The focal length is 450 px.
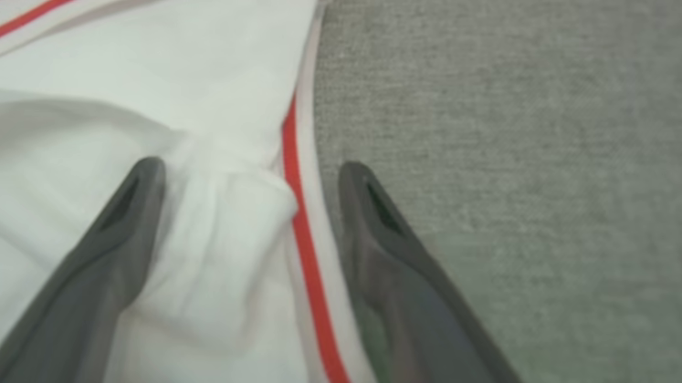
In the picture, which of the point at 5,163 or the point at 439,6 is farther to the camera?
the point at 439,6

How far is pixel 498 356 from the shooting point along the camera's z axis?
71 millimetres

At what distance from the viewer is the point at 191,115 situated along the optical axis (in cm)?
9.9

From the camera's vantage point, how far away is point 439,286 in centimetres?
7.8

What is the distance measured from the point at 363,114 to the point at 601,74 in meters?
0.058

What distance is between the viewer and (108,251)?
2.85 inches

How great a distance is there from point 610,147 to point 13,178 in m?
0.136

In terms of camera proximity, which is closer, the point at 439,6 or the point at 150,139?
the point at 150,139

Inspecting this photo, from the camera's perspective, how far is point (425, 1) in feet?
0.395

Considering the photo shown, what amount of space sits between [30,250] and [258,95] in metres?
0.061

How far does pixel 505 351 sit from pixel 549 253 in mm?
22

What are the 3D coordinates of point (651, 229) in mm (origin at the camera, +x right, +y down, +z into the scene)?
(63, 7, 105)

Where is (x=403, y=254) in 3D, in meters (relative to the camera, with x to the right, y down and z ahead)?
(0.010, 0.011, 0.083)

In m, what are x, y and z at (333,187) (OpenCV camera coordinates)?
(-0.002, -0.001, 0.102)

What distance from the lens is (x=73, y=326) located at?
6.2 cm

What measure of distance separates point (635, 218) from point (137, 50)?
0.118 m

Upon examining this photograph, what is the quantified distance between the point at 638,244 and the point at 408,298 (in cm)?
5.7

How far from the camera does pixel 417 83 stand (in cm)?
11.2

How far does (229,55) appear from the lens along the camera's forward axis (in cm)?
10.2

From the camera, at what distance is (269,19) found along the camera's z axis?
0.340ft
